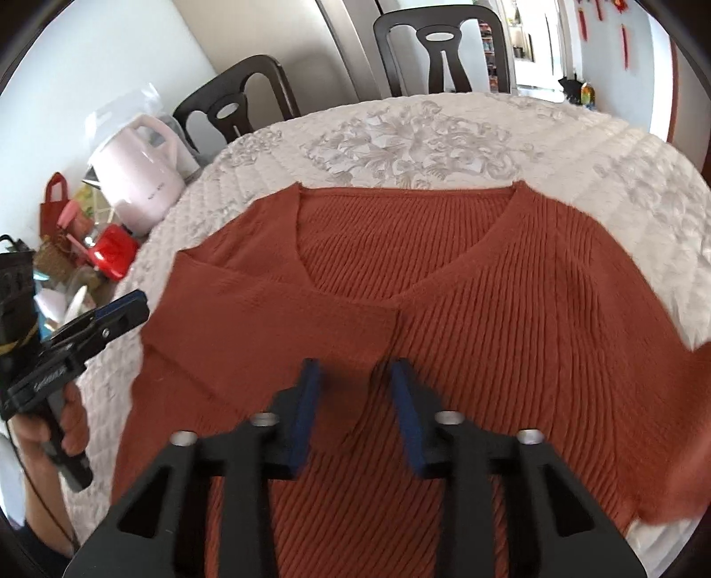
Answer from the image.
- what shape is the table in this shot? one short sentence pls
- It has a rounded, curved edge.
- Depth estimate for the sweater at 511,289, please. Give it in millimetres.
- 115 mm.
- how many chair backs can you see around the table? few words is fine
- two chair backs
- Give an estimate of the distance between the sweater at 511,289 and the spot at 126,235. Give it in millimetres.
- 498 mm.
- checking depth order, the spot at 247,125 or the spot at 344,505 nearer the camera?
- The spot at 344,505.
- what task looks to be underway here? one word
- folding
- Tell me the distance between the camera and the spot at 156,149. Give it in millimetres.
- 348 mm.
